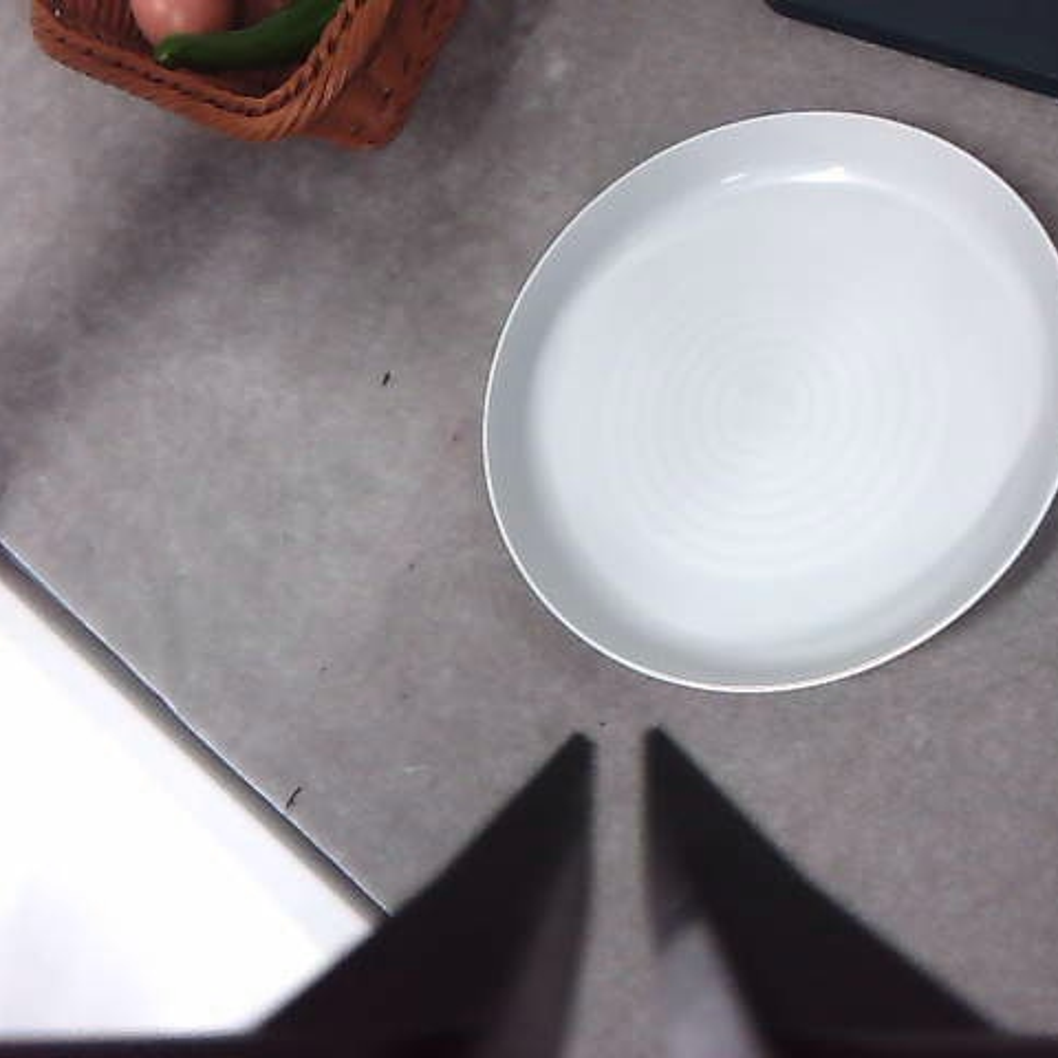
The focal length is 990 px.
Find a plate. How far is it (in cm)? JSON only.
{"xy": [785, 395], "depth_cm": 31.5}
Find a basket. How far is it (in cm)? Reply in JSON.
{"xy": [349, 93], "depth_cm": 37.4}
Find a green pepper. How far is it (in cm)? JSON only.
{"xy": [281, 38], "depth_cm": 39.6}
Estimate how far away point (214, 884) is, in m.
0.362
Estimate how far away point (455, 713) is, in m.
0.340
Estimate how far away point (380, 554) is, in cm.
36.8
